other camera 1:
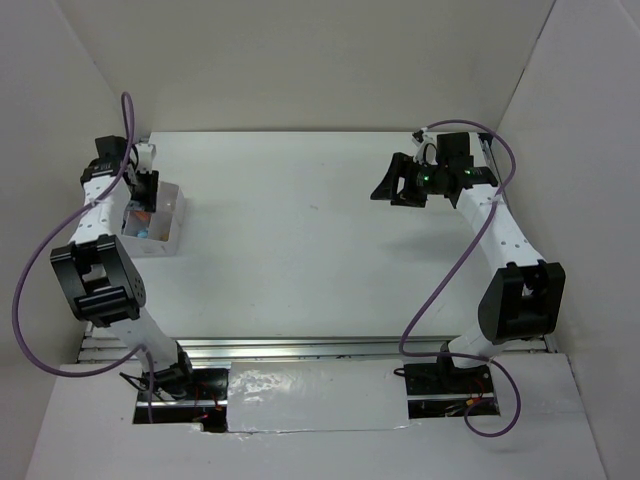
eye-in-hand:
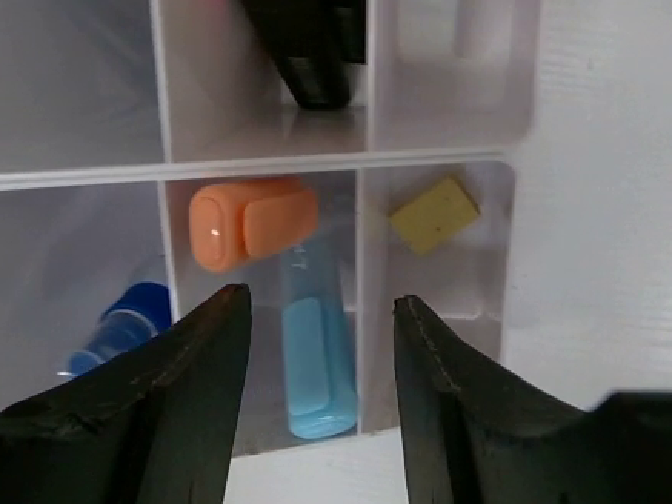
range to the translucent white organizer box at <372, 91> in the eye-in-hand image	16.3 cm
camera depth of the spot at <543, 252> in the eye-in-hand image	26.5 cm
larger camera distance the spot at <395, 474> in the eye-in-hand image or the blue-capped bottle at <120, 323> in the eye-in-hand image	the spot at <395, 474> in the eye-in-hand image
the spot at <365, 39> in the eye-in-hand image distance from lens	21.6 cm
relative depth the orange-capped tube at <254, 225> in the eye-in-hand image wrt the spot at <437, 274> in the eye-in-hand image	-10.2 cm
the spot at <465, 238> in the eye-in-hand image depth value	26.7 cm
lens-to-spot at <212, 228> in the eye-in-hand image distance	16.8 cm
